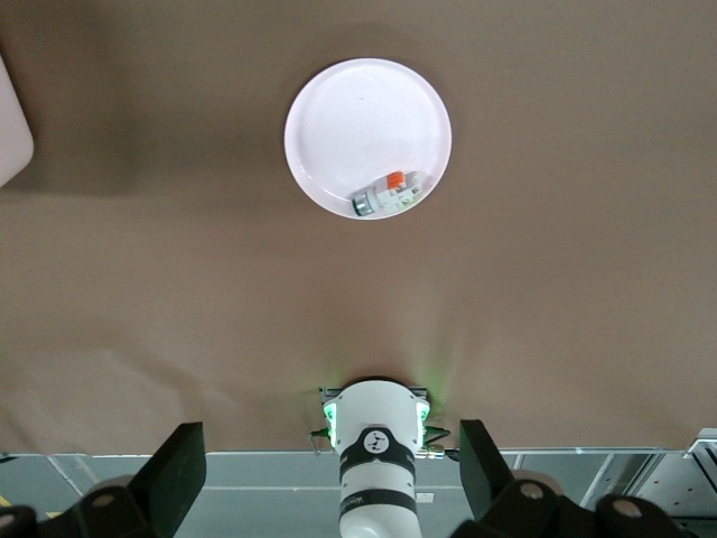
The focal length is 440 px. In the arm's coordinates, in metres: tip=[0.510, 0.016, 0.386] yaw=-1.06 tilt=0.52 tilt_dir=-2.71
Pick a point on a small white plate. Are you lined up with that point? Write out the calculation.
Small white plate: at (366, 120)
Where the gripper would land: (362, 116)
Error right in the picture ≈ 0.005 m
Error up in the picture ≈ -0.005 m
Picture right, in the arm's axes = (cos(yaw), sin(yaw)) = (cos(-1.06), sin(-1.06)) = (0.489, -0.872)
Picture up, in the arm's axes = (-sin(yaw), cos(yaw)) = (0.872, 0.489)
Move = error right * picture right + error up * picture up = 0.005 * (0.489, -0.872) + (-0.005) * (0.872, 0.489) = (-0.002, -0.007) m
Goal = tip + move = (0.510, 0.016) + (-0.002, -0.007) = (0.508, 0.009) m
Distance to move = sqrt((-0.002)^2 + (-0.007)^2) = 0.007 m
Lined up (within 0.02 m)? 0.007 < 0.02, so yes
